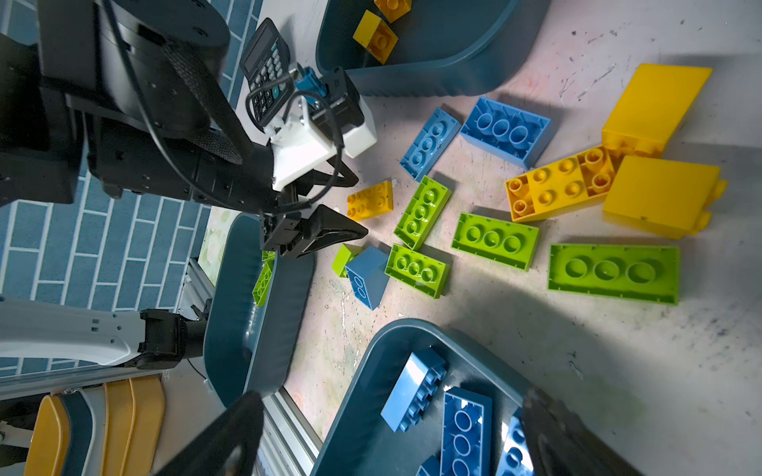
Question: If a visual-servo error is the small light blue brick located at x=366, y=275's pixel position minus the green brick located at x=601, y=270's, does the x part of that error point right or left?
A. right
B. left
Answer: B.

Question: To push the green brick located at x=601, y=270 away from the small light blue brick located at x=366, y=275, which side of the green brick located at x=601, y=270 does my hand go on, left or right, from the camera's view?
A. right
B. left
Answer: B.

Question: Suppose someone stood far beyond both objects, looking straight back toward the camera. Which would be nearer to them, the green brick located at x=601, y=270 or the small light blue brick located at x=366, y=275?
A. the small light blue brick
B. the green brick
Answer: A.

